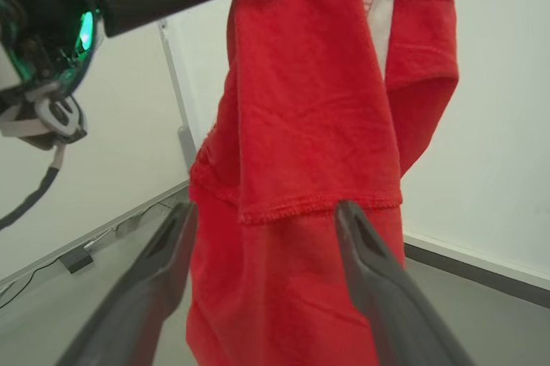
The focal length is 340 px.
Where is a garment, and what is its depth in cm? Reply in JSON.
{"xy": [343, 78], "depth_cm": 12.8}
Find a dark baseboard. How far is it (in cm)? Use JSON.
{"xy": [528, 294], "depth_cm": 61.7}
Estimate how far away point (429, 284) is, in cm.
69.5
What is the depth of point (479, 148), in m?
0.56
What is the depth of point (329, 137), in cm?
13.1
